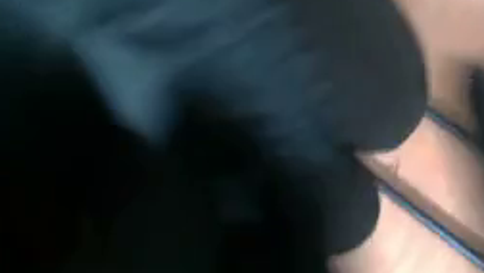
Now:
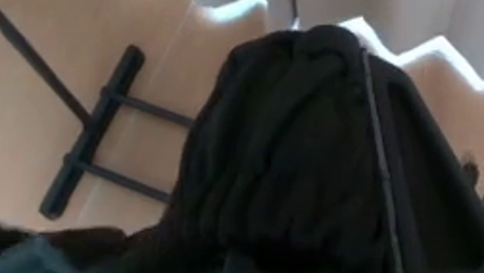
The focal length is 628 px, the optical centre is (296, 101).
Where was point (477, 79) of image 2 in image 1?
out of view
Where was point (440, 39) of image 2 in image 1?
out of view
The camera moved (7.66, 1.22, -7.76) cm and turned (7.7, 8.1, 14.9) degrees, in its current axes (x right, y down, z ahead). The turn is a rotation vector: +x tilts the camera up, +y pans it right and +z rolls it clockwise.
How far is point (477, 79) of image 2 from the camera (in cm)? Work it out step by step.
In image 1: out of view, so can't triangulate
Depth ≈ 133.6 cm
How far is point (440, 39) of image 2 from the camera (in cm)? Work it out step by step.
In image 1: out of view, so can't triangulate
Depth ≈ 133.6 cm
